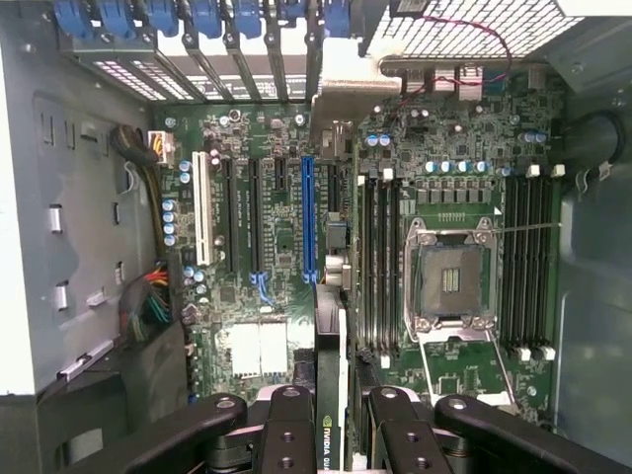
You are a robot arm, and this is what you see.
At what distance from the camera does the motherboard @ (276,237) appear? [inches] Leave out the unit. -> 12.2
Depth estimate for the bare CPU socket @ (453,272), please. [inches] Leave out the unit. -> 12.4
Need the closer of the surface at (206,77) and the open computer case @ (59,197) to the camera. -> open computer case @ (59,197)
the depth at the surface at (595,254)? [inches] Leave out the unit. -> 11.1
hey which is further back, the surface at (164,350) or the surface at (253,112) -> surface at (253,112)
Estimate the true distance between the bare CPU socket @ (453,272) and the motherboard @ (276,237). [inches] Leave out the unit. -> 5.7
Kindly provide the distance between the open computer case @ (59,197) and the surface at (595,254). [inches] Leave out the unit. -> 13.6
